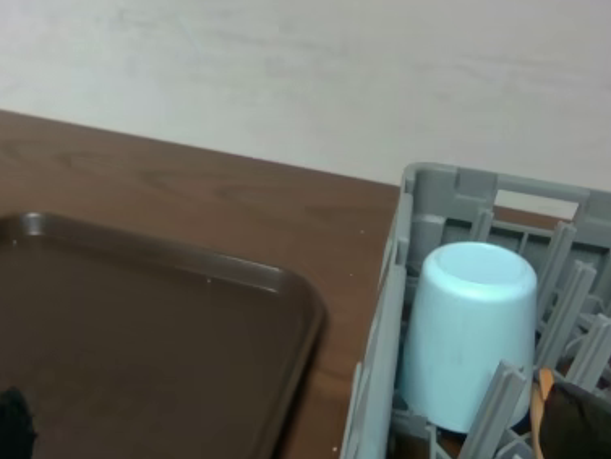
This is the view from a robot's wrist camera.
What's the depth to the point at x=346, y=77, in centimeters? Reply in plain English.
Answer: The point at x=346, y=77 is at a depth of 57.5 cm.
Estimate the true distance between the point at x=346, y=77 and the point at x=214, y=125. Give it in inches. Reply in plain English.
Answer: A string stretched from the point at x=346, y=77 to the point at x=214, y=125 would measure 6.8 in.
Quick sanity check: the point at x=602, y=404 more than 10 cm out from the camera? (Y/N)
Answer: N
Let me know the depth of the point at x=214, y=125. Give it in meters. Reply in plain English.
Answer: The point at x=214, y=125 sits 0.642 m from the camera.
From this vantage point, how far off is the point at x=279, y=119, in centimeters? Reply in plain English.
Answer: The camera sees the point at x=279, y=119 at a depth of 61.6 cm.
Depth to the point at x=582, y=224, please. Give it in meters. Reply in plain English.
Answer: Looking through the camera, the point at x=582, y=224 is about 0.403 m away.
